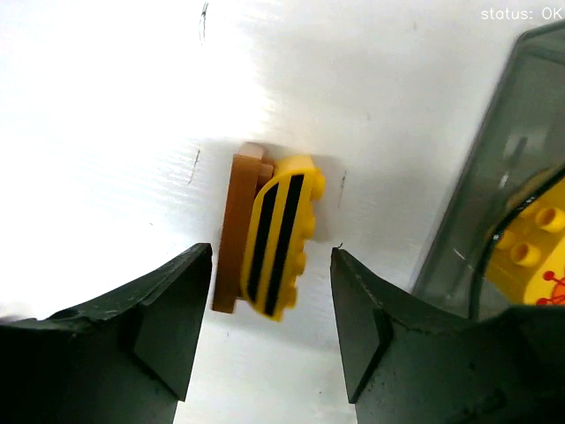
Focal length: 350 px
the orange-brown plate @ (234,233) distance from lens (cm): 13
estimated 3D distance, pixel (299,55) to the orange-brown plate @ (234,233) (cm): 8
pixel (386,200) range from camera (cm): 16
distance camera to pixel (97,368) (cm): 6
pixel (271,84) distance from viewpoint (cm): 14
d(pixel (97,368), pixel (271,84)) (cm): 12
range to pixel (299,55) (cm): 14
